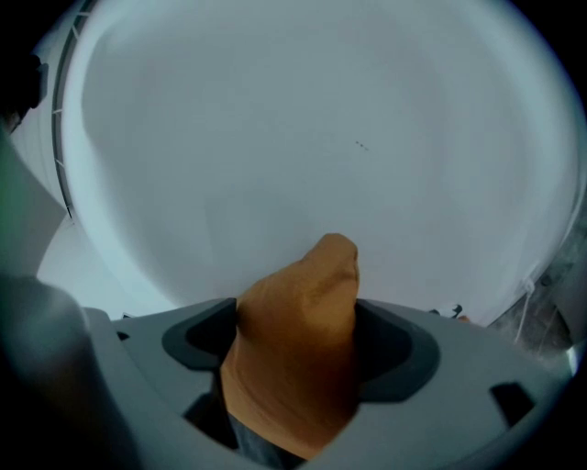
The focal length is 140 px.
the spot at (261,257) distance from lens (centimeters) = 12
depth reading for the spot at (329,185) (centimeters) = 8
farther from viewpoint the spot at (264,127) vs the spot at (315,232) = spot at (315,232)
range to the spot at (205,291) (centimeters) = 18
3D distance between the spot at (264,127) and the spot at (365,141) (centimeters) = 6
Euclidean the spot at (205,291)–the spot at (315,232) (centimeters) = 19
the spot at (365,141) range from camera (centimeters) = 6
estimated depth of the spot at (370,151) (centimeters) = 7
